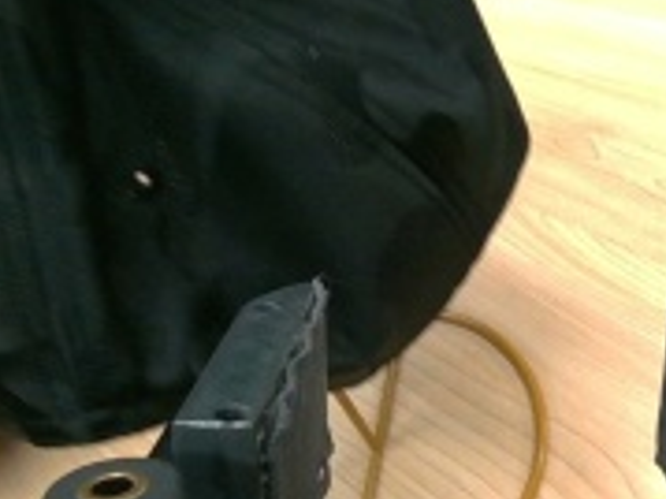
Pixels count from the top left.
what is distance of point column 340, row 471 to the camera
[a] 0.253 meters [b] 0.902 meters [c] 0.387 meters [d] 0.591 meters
[c] 0.387 meters
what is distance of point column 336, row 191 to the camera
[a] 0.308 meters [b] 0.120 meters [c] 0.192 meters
[c] 0.192 meters
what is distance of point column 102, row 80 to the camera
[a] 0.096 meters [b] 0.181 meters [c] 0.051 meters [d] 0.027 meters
[b] 0.181 meters
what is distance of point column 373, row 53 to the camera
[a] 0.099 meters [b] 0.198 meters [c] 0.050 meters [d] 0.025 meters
[b] 0.198 meters
